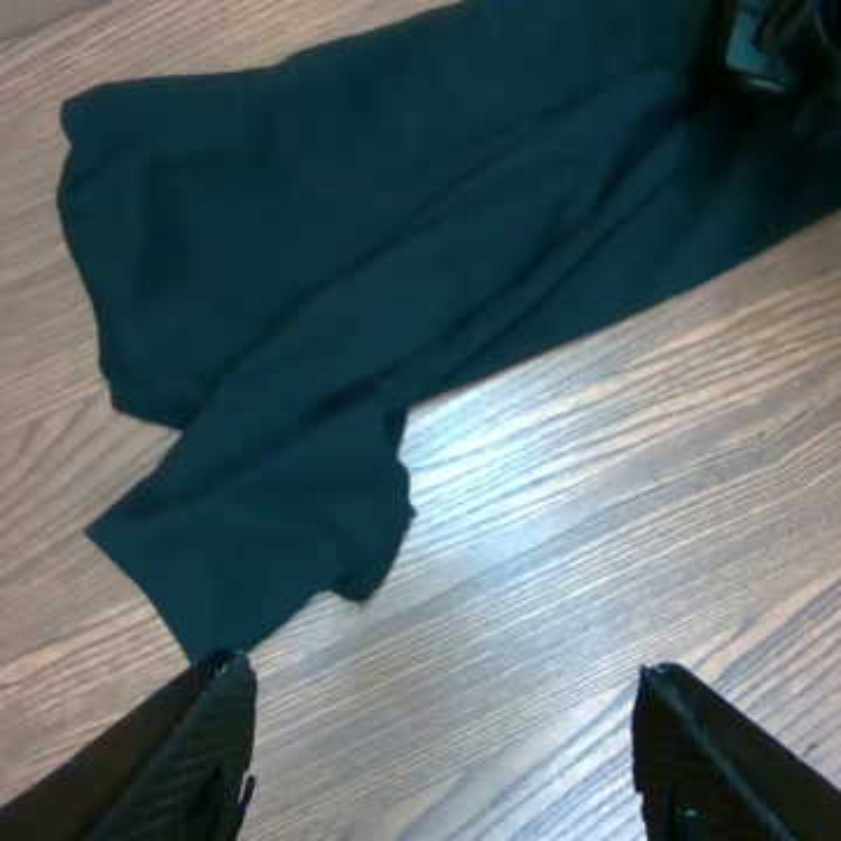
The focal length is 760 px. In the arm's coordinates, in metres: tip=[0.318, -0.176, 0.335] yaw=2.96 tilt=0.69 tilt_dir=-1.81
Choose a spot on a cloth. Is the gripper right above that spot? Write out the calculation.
Cloth: pixel (372, 213)
Spot straight below the gripper: (422, 619)
Gap right in the picture ≈ -0.035 m
Gap up in the picture ≈ 0.246 m
Picture right, in the arm's axes = (cos(yaw), sin(yaw)) = (cos(2.96), sin(2.96)) = (-0.984, 0.181)
Picture up, in the arm's axes = (-sin(yaw), cos(yaw)) = (-0.181, -0.984)
Move = gap right × picture right + gap up × picture up = -0.035 × (-0.984, 0.181) + 0.246 × (-0.181, -0.984) = (-0.010, -0.248) m
New position = tip + move = (0.318, -0.176) + (-0.010, -0.248) = (0.308, -0.424) m
Length of the move = √((-0.010)² + (-0.248)²) = 0.248 m
Lined up (within 0.02 m)? 0.248 ≥ 0.02, so no
